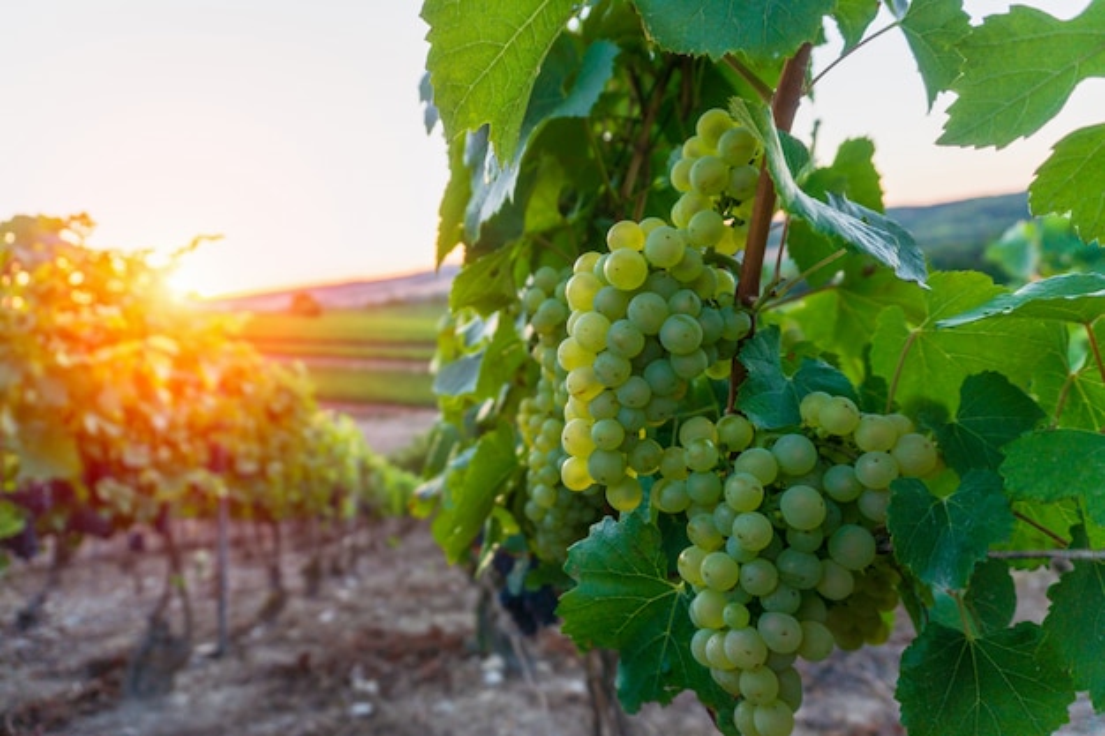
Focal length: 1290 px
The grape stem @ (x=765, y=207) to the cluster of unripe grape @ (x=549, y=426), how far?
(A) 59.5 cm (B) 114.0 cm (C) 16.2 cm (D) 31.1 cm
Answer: C
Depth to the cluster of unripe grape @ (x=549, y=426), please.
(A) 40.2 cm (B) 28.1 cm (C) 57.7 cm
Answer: C
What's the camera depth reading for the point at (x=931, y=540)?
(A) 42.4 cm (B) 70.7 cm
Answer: A
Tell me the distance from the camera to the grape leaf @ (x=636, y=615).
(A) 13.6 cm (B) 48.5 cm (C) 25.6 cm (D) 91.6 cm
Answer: B
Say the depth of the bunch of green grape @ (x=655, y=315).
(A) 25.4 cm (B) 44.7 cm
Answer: B
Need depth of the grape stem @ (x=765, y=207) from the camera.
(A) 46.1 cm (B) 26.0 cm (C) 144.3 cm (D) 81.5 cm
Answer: A
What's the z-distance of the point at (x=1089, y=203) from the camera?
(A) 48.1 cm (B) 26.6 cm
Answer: A
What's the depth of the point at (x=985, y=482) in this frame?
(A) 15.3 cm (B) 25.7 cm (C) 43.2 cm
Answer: C
